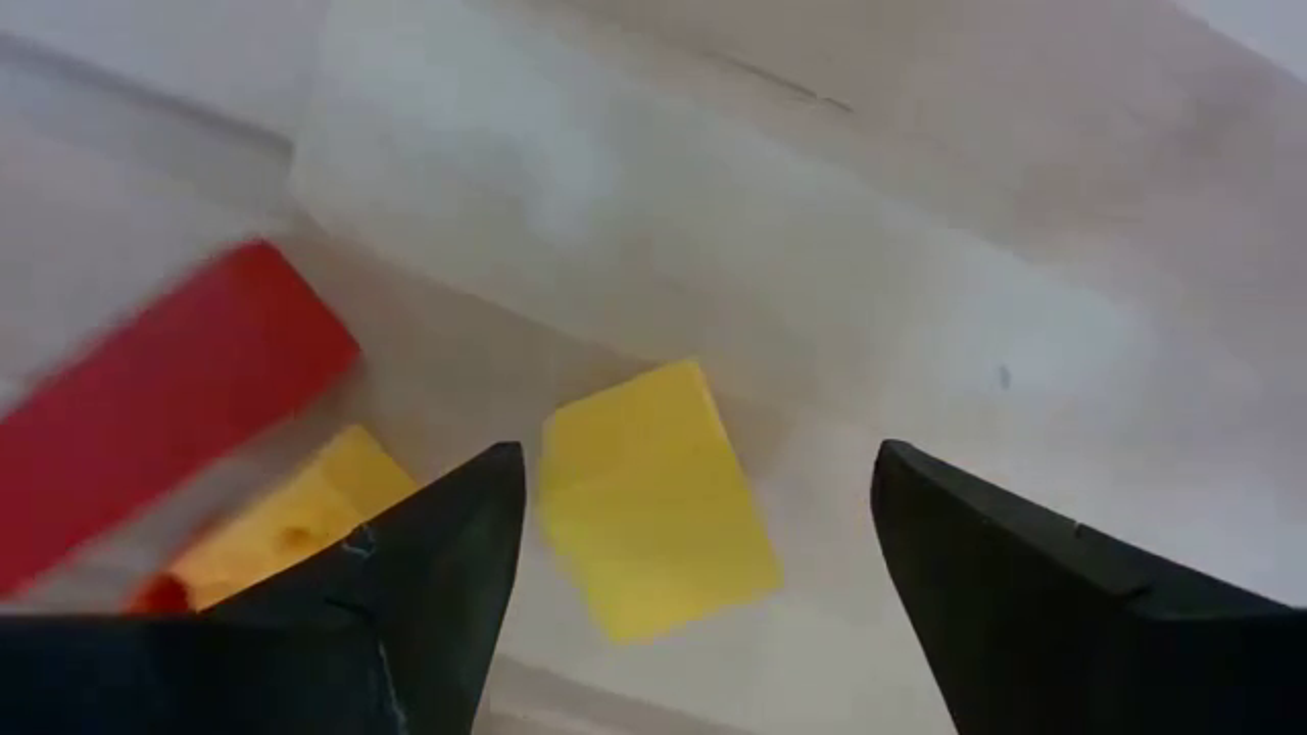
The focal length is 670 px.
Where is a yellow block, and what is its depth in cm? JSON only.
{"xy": [650, 517], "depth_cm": 9.4}
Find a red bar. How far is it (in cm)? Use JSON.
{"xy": [229, 354], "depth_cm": 10.1}
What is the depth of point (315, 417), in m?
0.121
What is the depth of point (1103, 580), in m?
0.062
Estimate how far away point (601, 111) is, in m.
0.107
